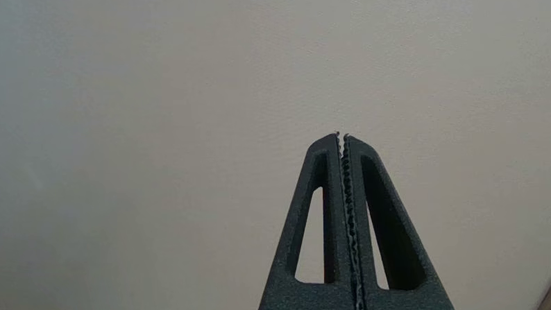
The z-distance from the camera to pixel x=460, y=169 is 19.2 inches.
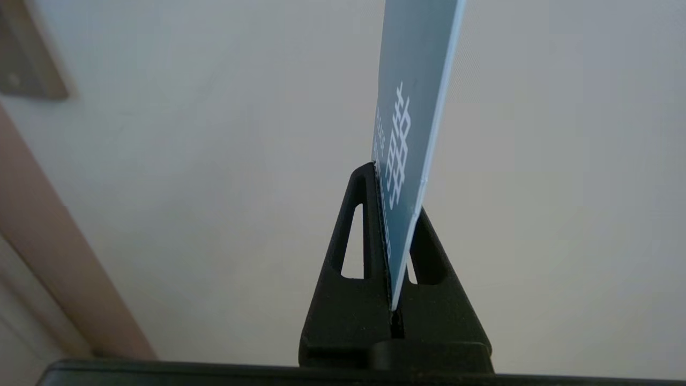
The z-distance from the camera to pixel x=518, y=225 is 12.3 inches.
